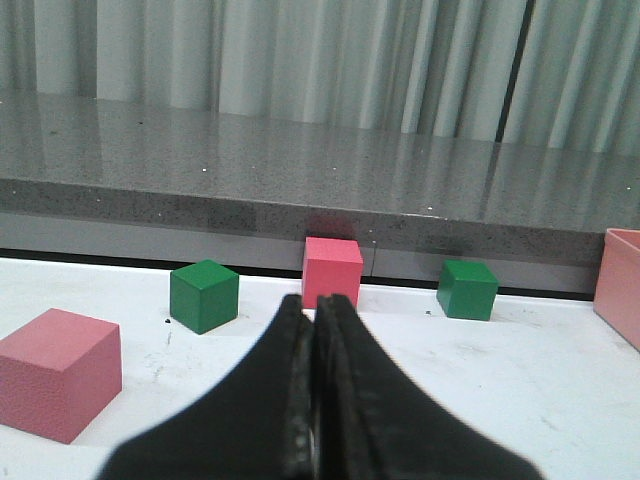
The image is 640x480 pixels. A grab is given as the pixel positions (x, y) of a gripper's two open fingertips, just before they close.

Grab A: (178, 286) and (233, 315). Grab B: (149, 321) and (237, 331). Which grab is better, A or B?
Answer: A

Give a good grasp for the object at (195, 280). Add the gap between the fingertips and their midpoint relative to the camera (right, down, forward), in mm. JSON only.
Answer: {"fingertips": [[162, 298], [244, 305]], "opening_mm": 78, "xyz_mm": [-114, 82, 478]}

